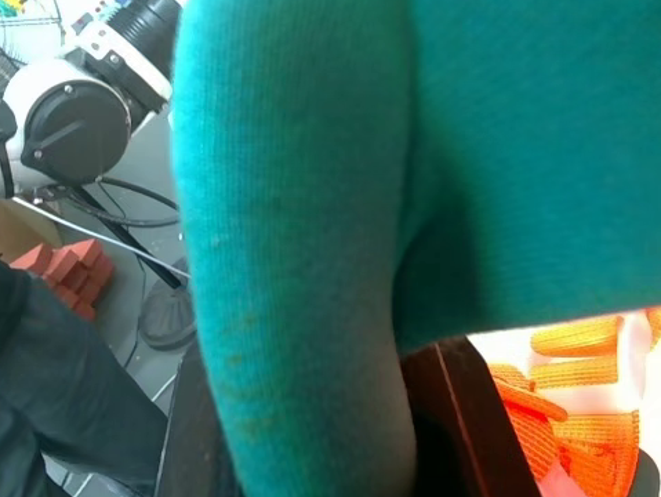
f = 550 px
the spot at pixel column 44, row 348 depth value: 27in.
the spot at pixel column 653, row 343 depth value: 10in.
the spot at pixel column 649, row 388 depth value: 10in.
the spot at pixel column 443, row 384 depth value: 3in.
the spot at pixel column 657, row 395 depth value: 9in.
